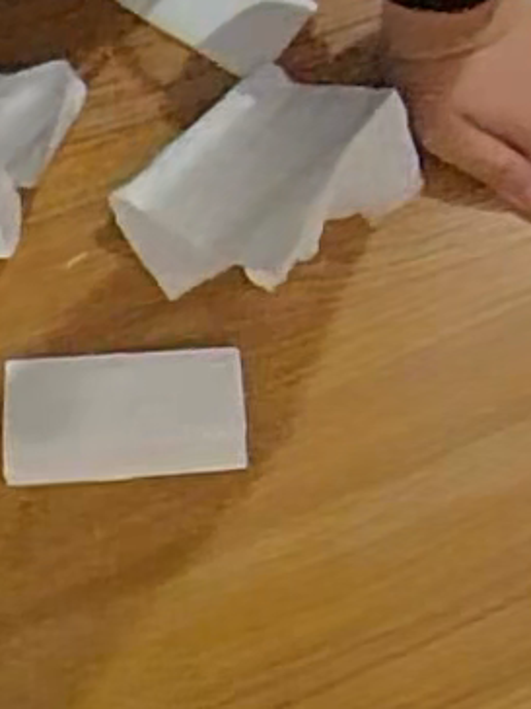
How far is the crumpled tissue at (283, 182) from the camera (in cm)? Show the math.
Edge pixels: (138, 259), (396, 91)
Actual size ≈ 13.2 cm
Size in pixels = √((396 - 138)² + (259 - 91)²) = 308 px
Focal length ≈ 1230 px
Depth = focal length × actual size / size in pixels = 1230 × 13.2 / 308 = 52.7 cm
